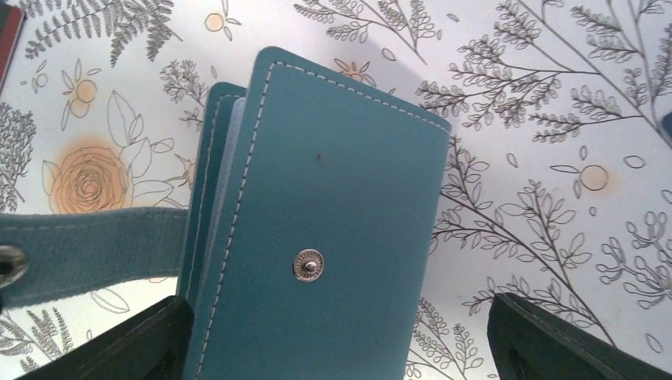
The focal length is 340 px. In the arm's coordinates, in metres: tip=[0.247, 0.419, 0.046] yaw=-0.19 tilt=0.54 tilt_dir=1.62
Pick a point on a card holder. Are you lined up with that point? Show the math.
Card holder: pixel (315, 233)
Going straight down, the gripper lands at: (344, 313)
Error right in the image ≈ -0.006 m
Error up in the image ≈ 0.022 m
Image right, in the arm's axes = (cos(yaw), sin(yaw)) = (cos(-0.19), sin(-0.19)) = (0.982, -0.189)
Image up, in the arm's axes = (-sin(yaw), cos(yaw)) = (0.189, 0.982)
Move = error right × image right + error up × image up = -0.006 × (0.982, -0.189) + 0.022 × (0.189, 0.982) = (-0.002, 0.023) m
Goal = tip + move = (0.247, 0.419) + (-0.002, 0.023) = (0.245, 0.442) m
Length of the move = √((-0.002)² + 0.023²) = 0.023 m
Lined up (within 0.02 m)? 0.023 ≥ 0.02, so no
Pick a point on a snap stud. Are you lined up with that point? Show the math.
Snap stud: pixel (13, 256)
Going straight down, the gripper lands at: (344, 313)
Error right in the image ≈ -0.057 m
Error up in the image ≈ 0.020 m
Image right, in the arm's axes = (cos(yaw), sin(yaw)) = (cos(-0.19), sin(-0.19)) = (0.982, -0.189)
Image up, in the arm's axes = (-sin(yaw), cos(yaw)) = (0.189, 0.982)
Move = error right × image right + error up × image up = -0.057 × (0.982, -0.189) + 0.020 × (0.189, 0.982) = (-0.052, 0.030) m
Goal = tip + move = (0.247, 0.419) + (-0.052, 0.030) = (0.195, 0.449) m
Length of the move = √((-0.052)² + 0.030²) = 0.060 m
Lined up (within 0.02 m)? 0.060 ≥ 0.02, so no
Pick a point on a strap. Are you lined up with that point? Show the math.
Strap: pixel (92, 251)
Going straight down, the gripper lands at: (344, 313)
Error right in the image ≈ -0.055 m
Error up in the image ≈ 0.019 m
Image right, in the arm's axes = (cos(yaw), sin(yaw)) = (cos(-0.19), sin(-0.19)) = (0.982, -0.189)
Image up, in the arm's axes = (-sin(yaw), cos(yaw)) = (0.189, 0.982)
Move = error right × image right + error up × image up = -0.055 × (0.982, -0.189) + 0.019 × (0.189, 0.982) = (-0.050, 0.029) m
Goal = tip + move = (0.247, 0.419) + (-0.050, 0.029) = (0.197, 0.448) m
Length of the move = √((-0.050)² + 0.029²) = 0.058 m
Lined up (within 0.02 m)? 0.058 ≥ 0.02, so no
